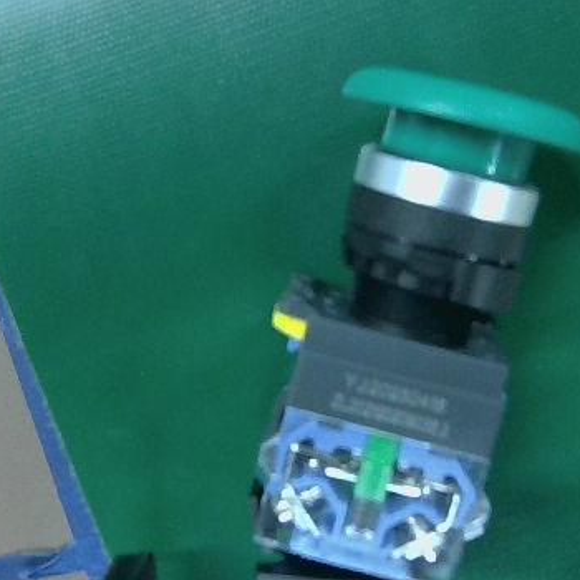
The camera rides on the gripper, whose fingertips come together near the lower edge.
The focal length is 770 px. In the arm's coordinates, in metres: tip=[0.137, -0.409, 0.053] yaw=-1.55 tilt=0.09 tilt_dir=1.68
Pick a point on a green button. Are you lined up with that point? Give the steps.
Green button: pixel (418, 373)
Spot straight below the gripper: (388, 572)
Offset right in the picture ≈ 0.006 m
Offset up in the picture ≈ 0.052 m
Picture right, in the arm's axes = (cos(yaw), sin(yaw)) = (cos(-1.55), sin(-1.55)) = (0.021, -1.000)
Picture up, in the arm's axes = (-sin(yaw), cos(yaw)) = (1.000, 0.021)
Move = offset right × picture right + offset up × picture up = 0.006 × (0.021, -1.000) + 0.052 × (1.000, 0.021) = (0.052, -0.005) m
Goal = tip + move = (0.137, -0.409) + (0.052, -0.005) = (0.189, -0.414) m
Length of the move = √(0.052² + (-0.005)²) = 0.052 m
Lined up (within 0.02 m)? 0.052 ≥ 0.02, so no
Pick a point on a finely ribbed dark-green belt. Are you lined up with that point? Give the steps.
Finely ribbed dark-green belt: pixel (130, 141)
Spot straight below the gripper: (388, 572)
Offset right in the picture ≈ -0.045 m
Offset up in the picture ≈ 0.089 m
Picture right, in the arm's axes = (cos(yaw), sin(yaw)) = (cos(-1.55), sin(-1.55)) = (0.021, -1.000)
Picture up, in the arm's axes = (-sin(yaw), cos(yaw)) = (1.000, 0.021)
Move = offset right × picture right + offset up × picture up = -0.045 × (0.021, -1.000) + 0.089 × (1.000, 0.021) = (0.088, 0.047) m
Goal = tip + move = (0.137, -0.409) + (0.088, 0.047) = (0.225, -0.362) m
Length of the move = √(0.088² + 0.047²) = 0.100 m
Lined up (within 0.02 m)? 0.100 ≥ 0.02, so no
